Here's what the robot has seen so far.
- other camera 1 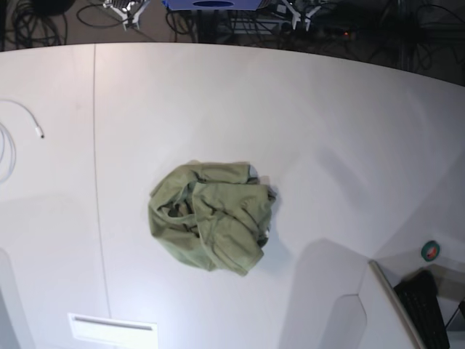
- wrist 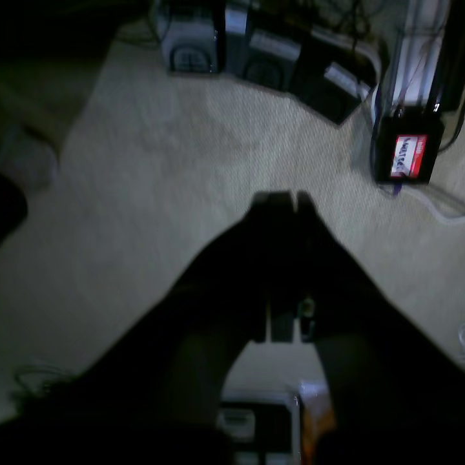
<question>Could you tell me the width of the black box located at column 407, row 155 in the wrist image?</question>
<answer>Approximately 4.2 inches.</answer>
